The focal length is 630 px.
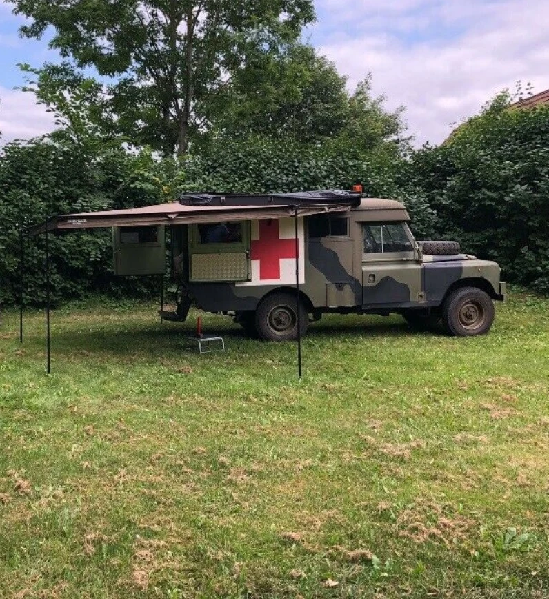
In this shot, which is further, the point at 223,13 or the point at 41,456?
the point at 223,13

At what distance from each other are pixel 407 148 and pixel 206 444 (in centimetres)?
1192

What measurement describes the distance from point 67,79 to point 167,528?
1651 centimetres

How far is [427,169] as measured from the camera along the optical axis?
14141mm

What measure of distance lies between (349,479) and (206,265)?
4.80 metres

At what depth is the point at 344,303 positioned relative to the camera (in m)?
8.63

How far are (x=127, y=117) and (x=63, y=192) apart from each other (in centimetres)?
588

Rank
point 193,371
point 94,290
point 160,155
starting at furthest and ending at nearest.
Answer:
point 160,155 > point 94,290 > point 193,371

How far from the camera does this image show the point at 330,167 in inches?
526

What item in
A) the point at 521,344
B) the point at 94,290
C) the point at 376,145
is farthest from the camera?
the point at 376,145

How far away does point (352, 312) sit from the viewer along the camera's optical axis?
29.5ft

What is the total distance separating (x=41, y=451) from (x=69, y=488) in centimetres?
72

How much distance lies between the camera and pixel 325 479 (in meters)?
3.78

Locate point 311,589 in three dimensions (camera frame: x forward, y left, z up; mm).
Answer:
(2664, -157, -1236)

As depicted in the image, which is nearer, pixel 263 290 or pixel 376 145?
pixel 263 290

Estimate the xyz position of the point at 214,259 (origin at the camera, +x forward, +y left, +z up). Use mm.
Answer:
(8148, 778, 517)

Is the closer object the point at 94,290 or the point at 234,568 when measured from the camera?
the point at 234,568

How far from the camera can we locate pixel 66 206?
12.2 meters

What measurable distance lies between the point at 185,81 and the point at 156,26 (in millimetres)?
1595

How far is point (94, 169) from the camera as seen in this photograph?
41.3ft

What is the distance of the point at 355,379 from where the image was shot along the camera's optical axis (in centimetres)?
633

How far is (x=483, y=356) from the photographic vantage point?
24.4 ft

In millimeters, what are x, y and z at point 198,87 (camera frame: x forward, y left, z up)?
(17500, 2114, 5917)
